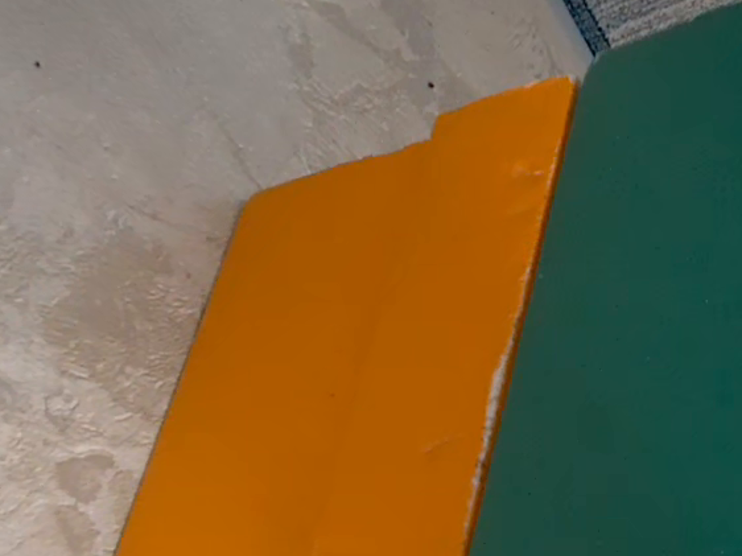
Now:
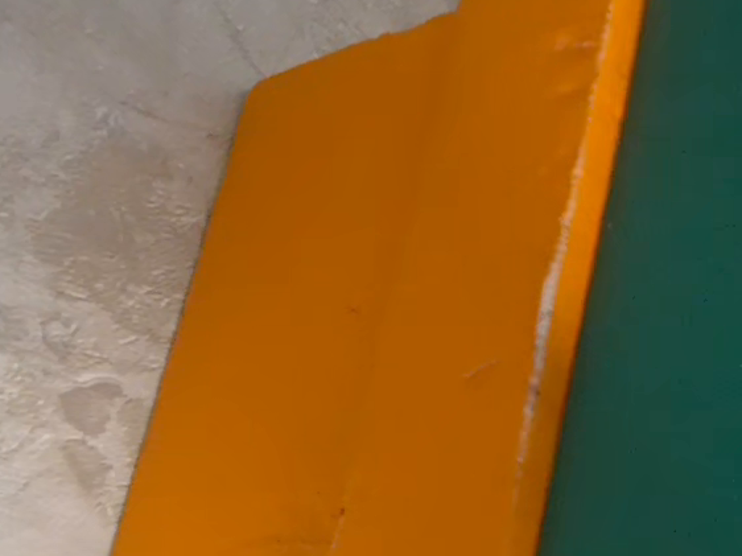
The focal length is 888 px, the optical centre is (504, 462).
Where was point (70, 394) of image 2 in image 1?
[66, 463]
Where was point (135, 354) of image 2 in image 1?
[128, 430]
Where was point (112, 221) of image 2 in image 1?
[116, 310]
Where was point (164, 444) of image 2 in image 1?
[149, 513]
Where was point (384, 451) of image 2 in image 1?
[349, 517]
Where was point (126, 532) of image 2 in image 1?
out of view
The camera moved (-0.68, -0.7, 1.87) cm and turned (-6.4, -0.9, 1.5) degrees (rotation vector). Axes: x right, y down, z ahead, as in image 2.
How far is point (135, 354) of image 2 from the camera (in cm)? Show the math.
In image 1: (128, 430)
Lens distortion: small, but non-square pixels can throw off triangulation
Depth ~ 21.4 cm
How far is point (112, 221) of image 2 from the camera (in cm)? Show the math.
In image 1: (116, 310)
Lens distortion: small, but non-square pixels can throw off triangulation
Depth ~ 20.9 cm
